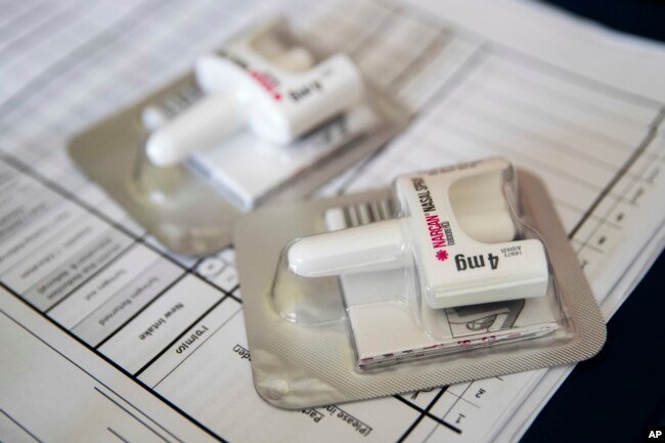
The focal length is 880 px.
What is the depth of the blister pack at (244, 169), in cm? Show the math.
Opposite edges: (123, 208), (354, 62)
Real size ≈ 8.4 cm
Apparent size = √((354 − 123)² + (208 − 62)²) = 273 px
Depth = focal length × real size ÷ apparent size = 880 × 8.4 ÷ 273 = 27.1 cm
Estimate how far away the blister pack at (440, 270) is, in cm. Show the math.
Opposite edges: (243, 312), (576, 253)
Real size ≈ 8.5 cm
Apparent size = √((576 − 243)² + (312 − 253)²) = 338 px
Depth = focal length × real size ÷ apparent size = 880 × 8.5 ÷ 338 = 22.1 cm
